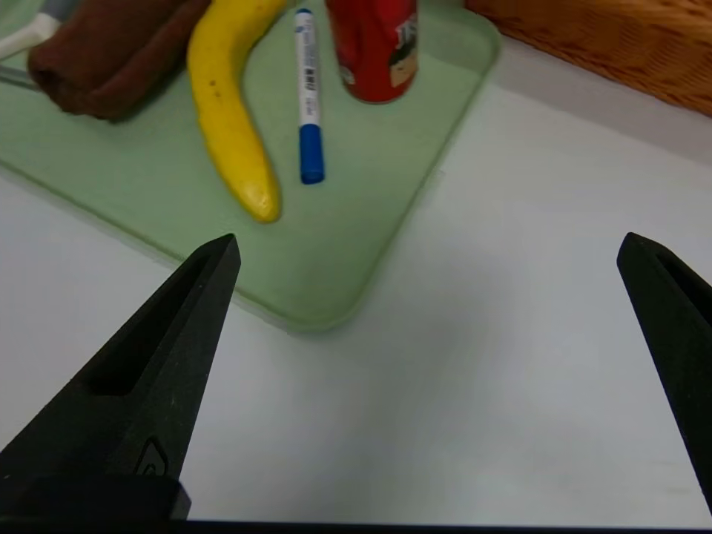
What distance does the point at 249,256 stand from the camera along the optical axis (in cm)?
31.3

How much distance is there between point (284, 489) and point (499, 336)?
149 mm

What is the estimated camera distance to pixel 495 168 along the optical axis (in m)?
0.322

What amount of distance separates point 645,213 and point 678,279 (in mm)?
242

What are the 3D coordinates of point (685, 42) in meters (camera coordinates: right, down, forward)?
(0.190, -0.129, 0.264)

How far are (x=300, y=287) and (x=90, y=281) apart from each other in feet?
0.449

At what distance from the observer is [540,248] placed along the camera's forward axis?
29.9 cm

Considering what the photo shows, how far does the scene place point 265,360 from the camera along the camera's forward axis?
0.952 ft

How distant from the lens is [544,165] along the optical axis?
12.58 inches

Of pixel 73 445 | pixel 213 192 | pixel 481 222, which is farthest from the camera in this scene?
pixel 213 192

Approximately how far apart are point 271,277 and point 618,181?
0.237m

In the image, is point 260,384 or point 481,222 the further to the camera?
point 481,222

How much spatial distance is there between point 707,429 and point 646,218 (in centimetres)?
26.2

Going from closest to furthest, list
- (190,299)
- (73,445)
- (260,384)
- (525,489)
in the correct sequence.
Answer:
(73,445) < (190,299) < (525,489) < (260,384)

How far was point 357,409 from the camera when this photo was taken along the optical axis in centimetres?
27.5

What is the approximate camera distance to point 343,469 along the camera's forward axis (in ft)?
0.868

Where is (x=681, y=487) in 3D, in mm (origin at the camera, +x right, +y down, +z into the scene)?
(174, 118, 244)

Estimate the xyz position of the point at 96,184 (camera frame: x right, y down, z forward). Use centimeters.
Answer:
(-17.9, -5.7, 34.3)

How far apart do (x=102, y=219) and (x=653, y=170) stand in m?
0.373

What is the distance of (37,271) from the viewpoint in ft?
1.066

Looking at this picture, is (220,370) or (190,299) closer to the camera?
(190,299)

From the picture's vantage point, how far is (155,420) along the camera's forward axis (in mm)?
76

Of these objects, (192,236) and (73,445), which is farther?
(192,236)
